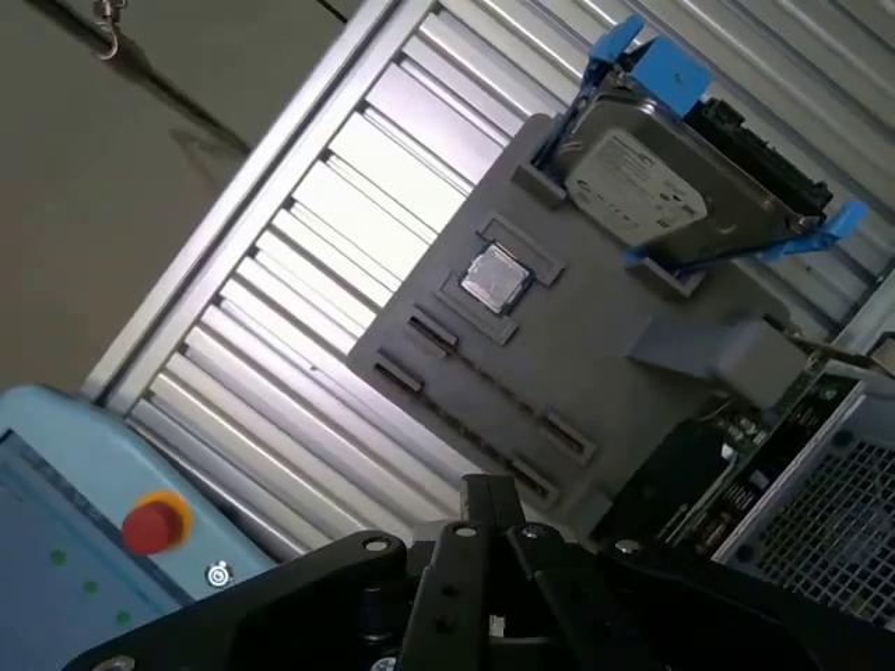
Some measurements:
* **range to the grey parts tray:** 35.9 centimeters
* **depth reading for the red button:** 31.8 centimeters
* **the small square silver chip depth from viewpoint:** 34.4 centimeters
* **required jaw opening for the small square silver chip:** 3.5 centimeters
